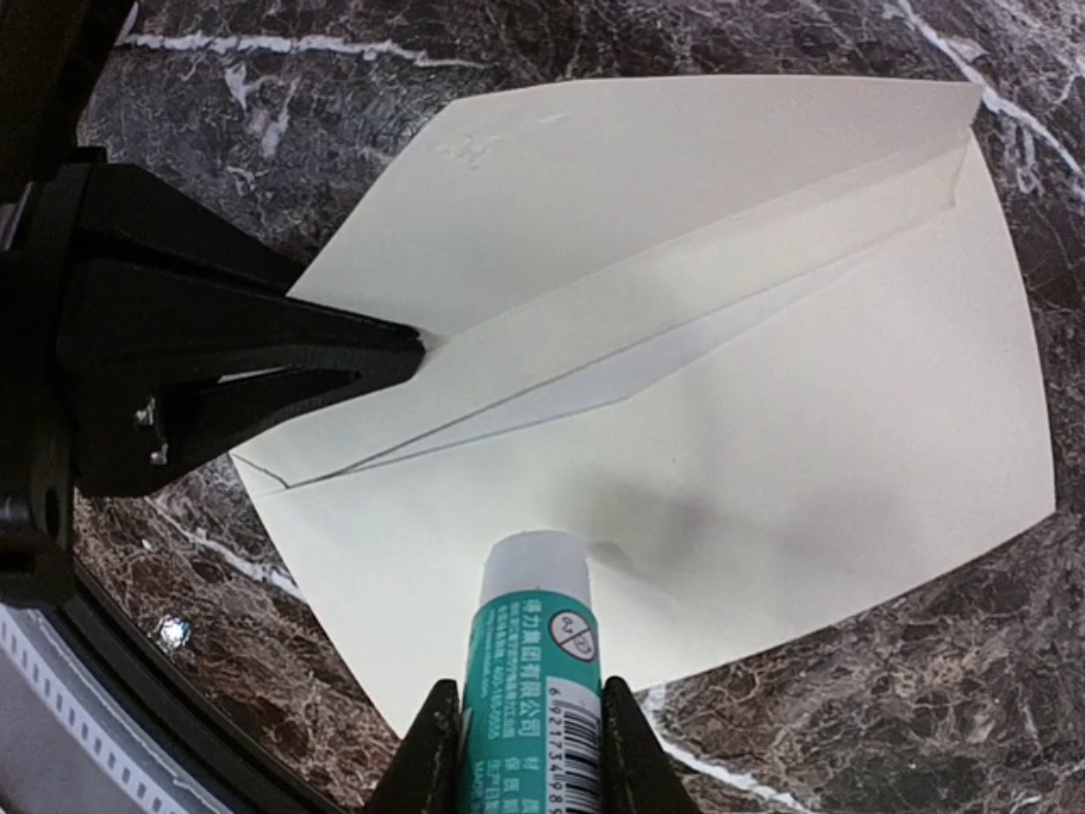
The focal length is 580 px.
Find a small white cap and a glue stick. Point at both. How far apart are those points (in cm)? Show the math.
Small white cap: at (533, 560), depth ~ 10.3 cm
Glue stick: at (533, 694), depth ~ 7.6 cm
Offset in the image plane ~ 1.3 cm
Depth offset = 10.3 - 7.6 = 2.7 cm
Distance = sqrt(offset in the image plane**2 + depth offset**2) = sqrt(1.3**2 + 2.7**2) = 3.0 cm
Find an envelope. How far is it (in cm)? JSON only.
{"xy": [717, 306], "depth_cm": 13.6}
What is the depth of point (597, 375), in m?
0.144
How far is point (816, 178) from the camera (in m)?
0.121
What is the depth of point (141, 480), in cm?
11.3
